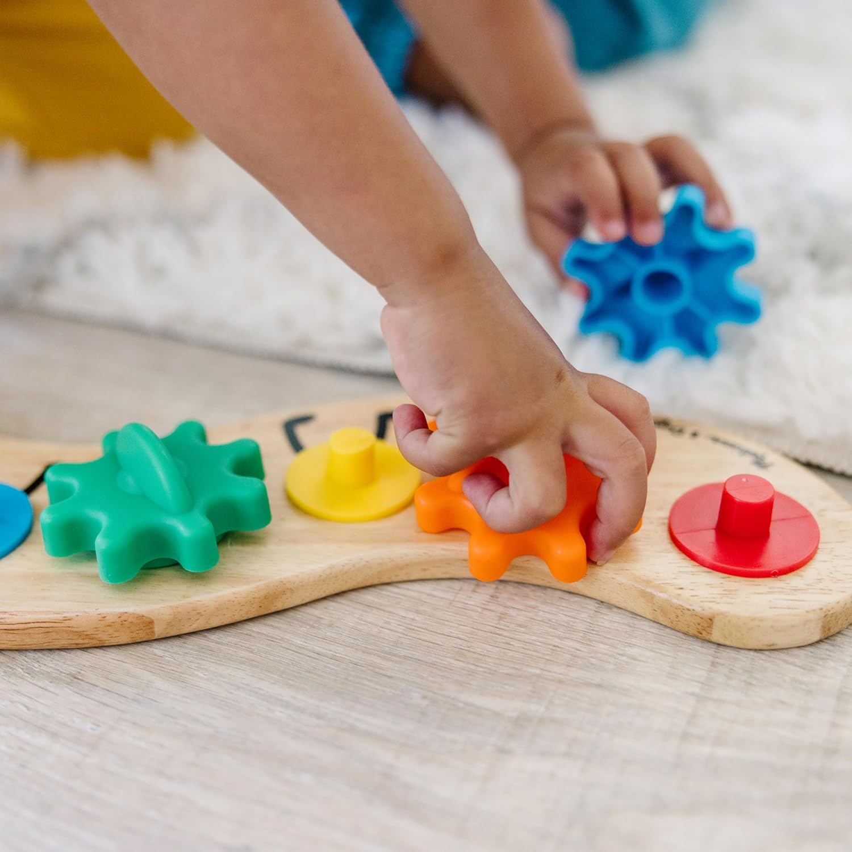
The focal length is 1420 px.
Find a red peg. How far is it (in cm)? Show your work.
Pixel: (744, 528)
Edge pixels: (669, 514), (819, 540)
Size in pixels = sqrt((819 - 669)**2 + (540 - 514)**2) = 152 px
Actual size ~ 5.1 cm
Distance = focal length * actual size / size in pixels = 1420 * 5.1 / 152 = 47.6 cm
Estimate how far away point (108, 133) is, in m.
0.748
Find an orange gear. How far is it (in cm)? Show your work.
Pixel: (508, 546)
Edge pixels: (417, 512), (581, 533)
Size in pixels = sqrt((581 - 417)**2 + (533 - 512)**2) = 165 px
Actual size ~ 5.5 cm
Distance = focal length * actual size / size in pixels = 1420 * 5.5 / 165 = 47.3 cm
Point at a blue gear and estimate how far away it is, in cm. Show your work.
Pixel: (666, 284)
Edge pixels: (588, 301), (753, 257)
Size in pixels = sqrt((753 - 588)**2 + (301 - 257)**2) = 171 px
Actual size ~ 7.1 cm
Distance = focal length * actual size / size in pixels = 1420 * 7.1 / 171 = 59.0 cm
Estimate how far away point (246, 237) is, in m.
0.701
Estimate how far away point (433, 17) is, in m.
0.691
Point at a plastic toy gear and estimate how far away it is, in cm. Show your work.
Pixel: (155, 501)
Edge pixels: (41, 521), (262, 480)
Size in pixels = sqrt((262 - 41)**2 + (521 - 480)**2) = 225 px
Actual size ~ 7.5 cm
Distance = focal length * actual size / size in pixels = 1420 * 7.5 / 225 = 47.3 cm
